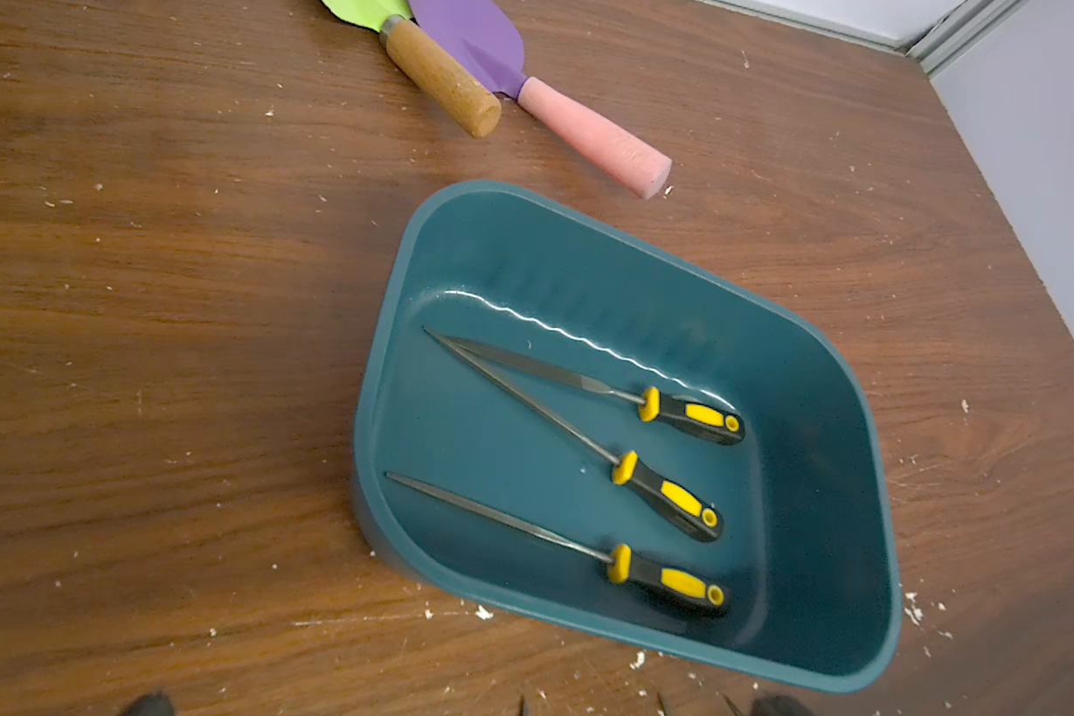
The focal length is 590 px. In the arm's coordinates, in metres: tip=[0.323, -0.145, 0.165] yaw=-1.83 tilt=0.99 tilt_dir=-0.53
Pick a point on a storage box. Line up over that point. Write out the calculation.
Storage box: pixel (815, 513)
Spot straight below the gripper: (306, 699)
Error right in the picture ≈ 0.237 m
Error up in the picture ≈ 0.075 m
Picture right, in the arm's axes = (cos(yaw), sin(yaw)) = (cos(-1.83), sin(-1.83)) = (-0.256, -0.967)
Picture up, in the arm's axes = (-sin(yaw), cos(yaw)) = (0.967, -0.256)
Move = error right × picture right + error up × picture up = 0.237 × (-0.256, -0.967) + 0.075 × (0.967, -0.256) = (0.012, -0.248) m
Target = tip + move = (0.323, -0.145) + (0.012, -0.248) = (0.335, -0.393) m
Distance to move = √(0.012² + (-0.248)²) = 0.248 m
Lined up already (within 0.02 m)? 0.248 ≥ 0.02, so no
